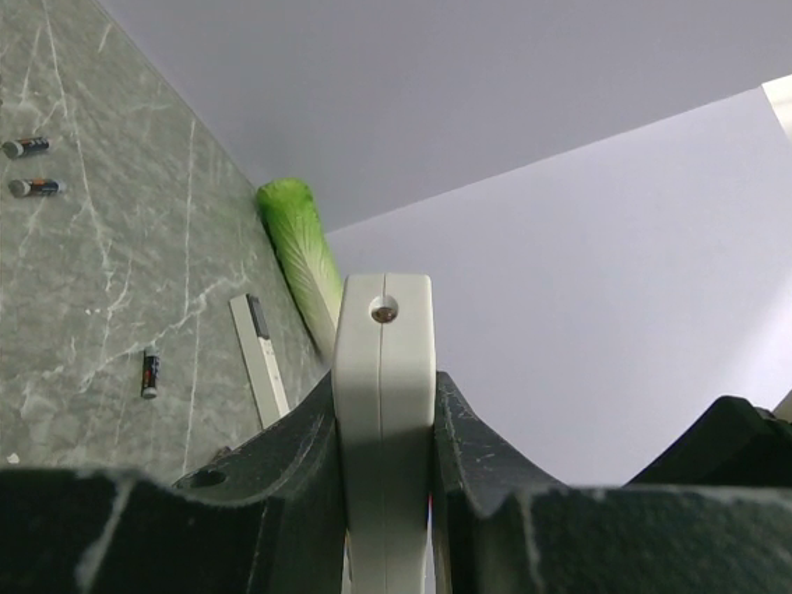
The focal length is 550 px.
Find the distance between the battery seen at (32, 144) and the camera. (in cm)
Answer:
Maybe 35.7 cm.
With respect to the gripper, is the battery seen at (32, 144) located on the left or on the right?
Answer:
Left!
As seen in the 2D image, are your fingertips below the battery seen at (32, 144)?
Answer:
Yes.
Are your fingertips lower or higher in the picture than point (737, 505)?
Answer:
The fingertips are higher in the picture.
